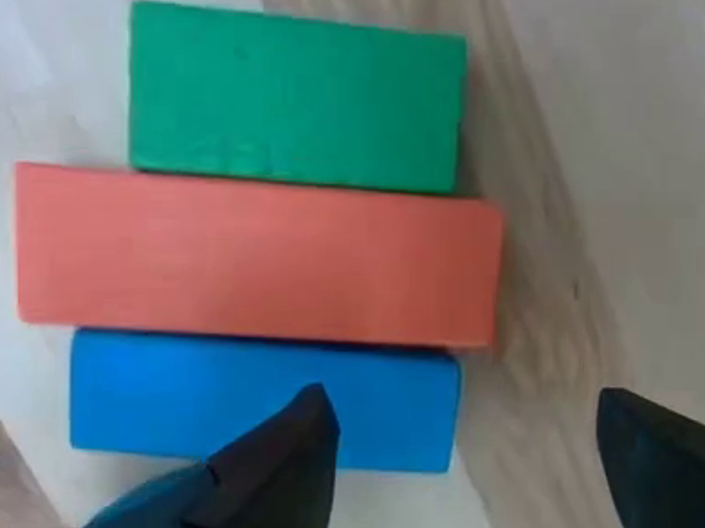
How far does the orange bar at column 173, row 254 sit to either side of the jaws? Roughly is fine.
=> About 2 inches to the left, I think.
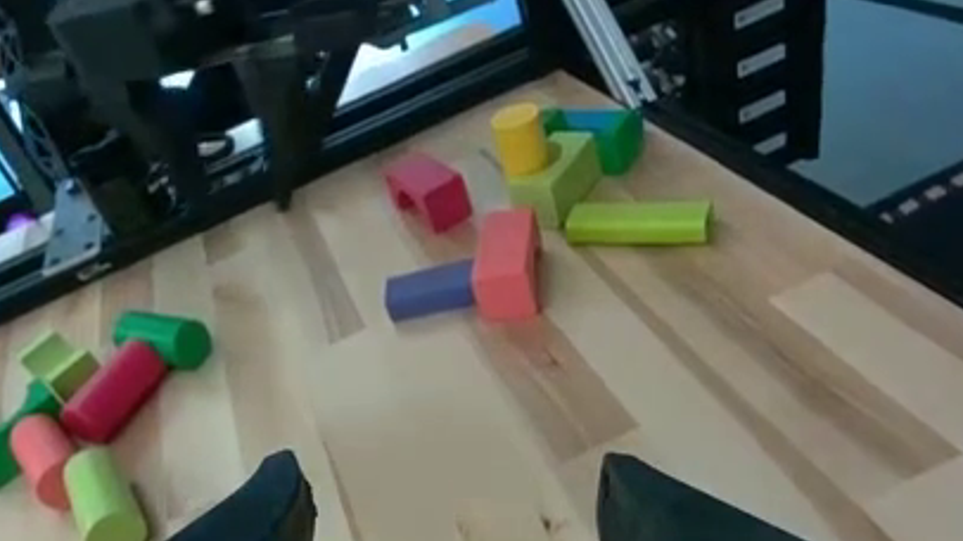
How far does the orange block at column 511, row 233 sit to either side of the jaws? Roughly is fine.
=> About 2 inches to the right, I think.
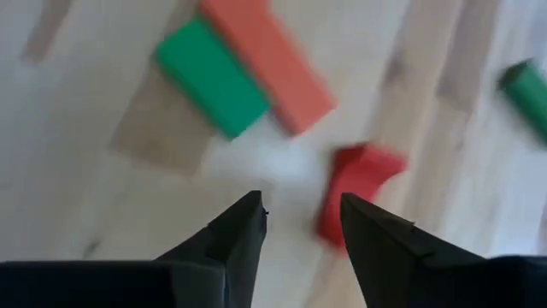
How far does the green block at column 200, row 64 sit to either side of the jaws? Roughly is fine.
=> About 2 inches to the left, I think.
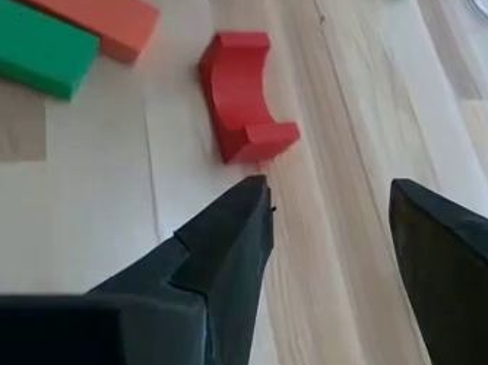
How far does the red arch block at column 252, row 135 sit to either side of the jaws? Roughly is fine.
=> About 1 inch to the left, I think.
